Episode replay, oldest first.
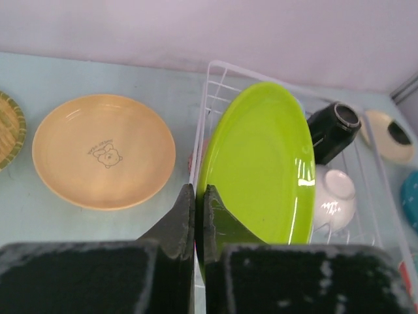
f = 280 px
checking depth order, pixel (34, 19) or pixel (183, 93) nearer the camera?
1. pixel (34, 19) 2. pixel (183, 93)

1

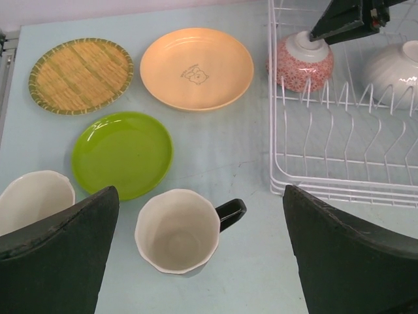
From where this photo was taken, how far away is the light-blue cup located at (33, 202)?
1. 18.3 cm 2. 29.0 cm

2

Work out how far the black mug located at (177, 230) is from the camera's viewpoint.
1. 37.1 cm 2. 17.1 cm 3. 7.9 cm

1

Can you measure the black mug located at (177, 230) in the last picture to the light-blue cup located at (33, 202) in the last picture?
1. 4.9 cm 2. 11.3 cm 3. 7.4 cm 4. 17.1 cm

4

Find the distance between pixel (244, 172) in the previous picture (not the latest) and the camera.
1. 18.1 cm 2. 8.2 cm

1

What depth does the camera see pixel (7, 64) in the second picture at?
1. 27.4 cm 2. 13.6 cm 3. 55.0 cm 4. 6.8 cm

3

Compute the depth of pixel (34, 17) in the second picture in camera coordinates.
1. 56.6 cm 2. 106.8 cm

1

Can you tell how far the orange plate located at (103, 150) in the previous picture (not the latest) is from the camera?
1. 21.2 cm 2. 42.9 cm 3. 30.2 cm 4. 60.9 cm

2

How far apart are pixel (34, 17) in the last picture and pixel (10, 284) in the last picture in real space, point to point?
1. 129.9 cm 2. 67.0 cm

2

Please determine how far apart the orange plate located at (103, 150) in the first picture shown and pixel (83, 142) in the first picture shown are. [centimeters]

3.2 cm

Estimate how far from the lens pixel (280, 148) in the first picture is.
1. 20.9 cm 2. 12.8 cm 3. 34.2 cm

1

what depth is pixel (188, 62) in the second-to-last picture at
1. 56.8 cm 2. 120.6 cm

1

